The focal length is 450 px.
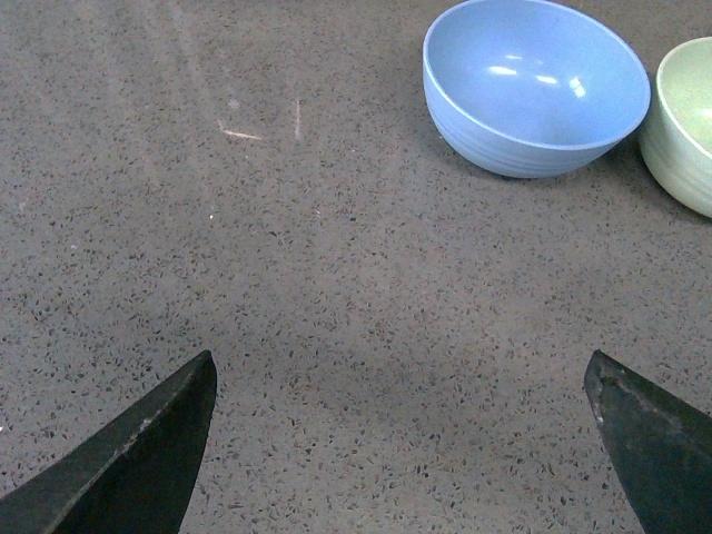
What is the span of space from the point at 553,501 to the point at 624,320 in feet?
0.36

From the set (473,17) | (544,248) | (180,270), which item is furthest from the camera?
(473,17)

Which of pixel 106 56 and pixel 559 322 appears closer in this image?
pixel 559 322

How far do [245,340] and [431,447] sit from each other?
105 millimetres

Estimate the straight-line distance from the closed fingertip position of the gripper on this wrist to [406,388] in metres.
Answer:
0.12

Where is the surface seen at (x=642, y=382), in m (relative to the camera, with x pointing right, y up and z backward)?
(0.057, -0.022, -0.088)

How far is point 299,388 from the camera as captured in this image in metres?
0.22

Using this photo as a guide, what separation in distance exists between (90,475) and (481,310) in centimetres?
21.1

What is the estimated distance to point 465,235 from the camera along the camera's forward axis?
0.881 ft

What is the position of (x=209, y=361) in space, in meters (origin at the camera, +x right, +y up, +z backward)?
(-0.032, -0.019, -0.096)

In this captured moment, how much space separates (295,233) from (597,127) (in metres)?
0.20

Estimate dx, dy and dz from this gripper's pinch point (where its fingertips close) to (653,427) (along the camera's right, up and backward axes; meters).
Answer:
(0.045, -0.007, 0.022)

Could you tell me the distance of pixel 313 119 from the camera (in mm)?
308

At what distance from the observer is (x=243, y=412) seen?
0.689 ft

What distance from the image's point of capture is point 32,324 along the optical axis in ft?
0.74

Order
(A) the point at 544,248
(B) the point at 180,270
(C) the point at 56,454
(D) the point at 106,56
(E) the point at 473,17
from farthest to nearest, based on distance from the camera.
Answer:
(D) the point at 106,56 > (E) the point at 473,17 > (A) the point at 544,248 > (B) the point at 180,270 > (C) the point at 56,454

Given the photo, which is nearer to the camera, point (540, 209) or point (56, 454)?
point (56, 454)

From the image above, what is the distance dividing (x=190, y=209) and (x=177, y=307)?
6.5cm

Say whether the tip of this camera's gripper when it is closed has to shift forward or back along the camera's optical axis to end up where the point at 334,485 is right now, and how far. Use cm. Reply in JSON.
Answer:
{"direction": "forward", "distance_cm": 9.6}

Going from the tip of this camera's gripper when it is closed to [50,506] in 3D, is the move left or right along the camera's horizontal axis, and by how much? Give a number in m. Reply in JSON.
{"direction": "left", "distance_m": 0.049}

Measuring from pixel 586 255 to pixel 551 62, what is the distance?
14.4 cm

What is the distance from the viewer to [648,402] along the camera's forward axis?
0.08 m

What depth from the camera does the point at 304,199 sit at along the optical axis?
0.27 meters

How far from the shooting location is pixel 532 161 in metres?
0.24

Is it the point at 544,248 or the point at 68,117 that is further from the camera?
the point at 68,117

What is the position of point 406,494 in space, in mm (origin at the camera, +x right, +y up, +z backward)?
(23, -99, -198)

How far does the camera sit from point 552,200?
287 millimetres
